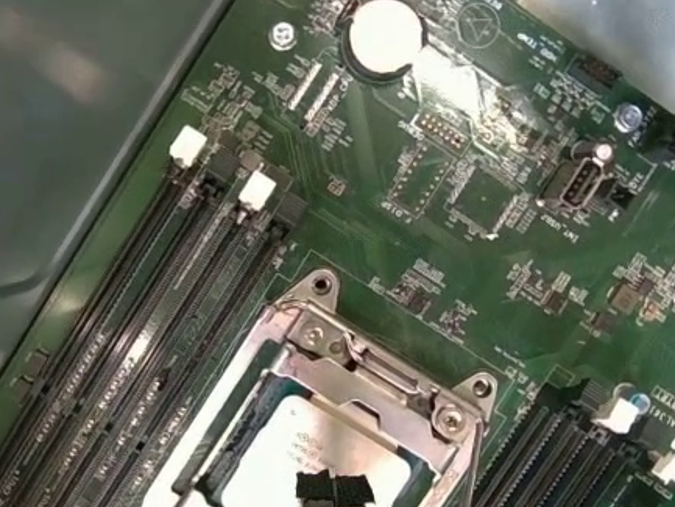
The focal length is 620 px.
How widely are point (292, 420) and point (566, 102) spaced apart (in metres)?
0.121

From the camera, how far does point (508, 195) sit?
0.183 metres

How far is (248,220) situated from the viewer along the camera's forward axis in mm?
165

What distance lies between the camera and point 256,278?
17.4 centimetres

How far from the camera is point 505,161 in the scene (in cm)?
18.2

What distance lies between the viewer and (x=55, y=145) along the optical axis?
0.120m

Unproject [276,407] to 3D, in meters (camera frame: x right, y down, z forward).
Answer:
(-0.017, 0.043, 0.172)

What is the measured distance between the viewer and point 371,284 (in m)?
0.180

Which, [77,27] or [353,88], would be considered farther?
[353,88]

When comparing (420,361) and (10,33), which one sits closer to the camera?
(10,33)

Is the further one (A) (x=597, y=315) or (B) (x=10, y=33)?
(A) (x=597, y=315)

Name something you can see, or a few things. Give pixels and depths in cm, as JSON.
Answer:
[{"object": "open metal-framed socket", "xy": [381, 368], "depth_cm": 17.5}, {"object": "cpu", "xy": [293, 442], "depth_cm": 17.2}]

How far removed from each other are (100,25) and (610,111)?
14.4 cm

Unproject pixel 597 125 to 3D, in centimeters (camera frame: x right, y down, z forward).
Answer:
(7.6, -3.7, 18.5)

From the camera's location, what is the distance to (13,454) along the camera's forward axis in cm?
17.0

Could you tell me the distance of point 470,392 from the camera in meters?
0.184

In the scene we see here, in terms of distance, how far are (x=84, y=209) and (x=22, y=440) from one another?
0.069m

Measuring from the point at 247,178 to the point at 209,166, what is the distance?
1.0cm
